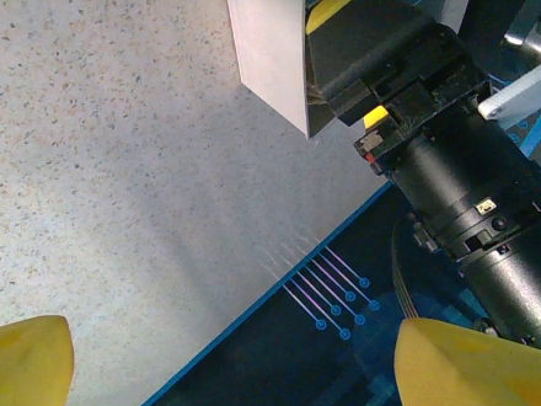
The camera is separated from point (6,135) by twenty-six centimetres.
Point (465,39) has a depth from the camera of seventy-one centimetres.
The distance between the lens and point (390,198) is ninety-eight centimetres.
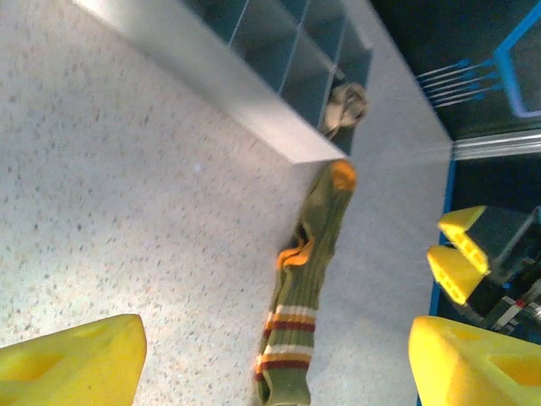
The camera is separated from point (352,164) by fifty-four centimetres.
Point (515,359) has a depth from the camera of seven centimetres.
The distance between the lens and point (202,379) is thirty-three centimetres.
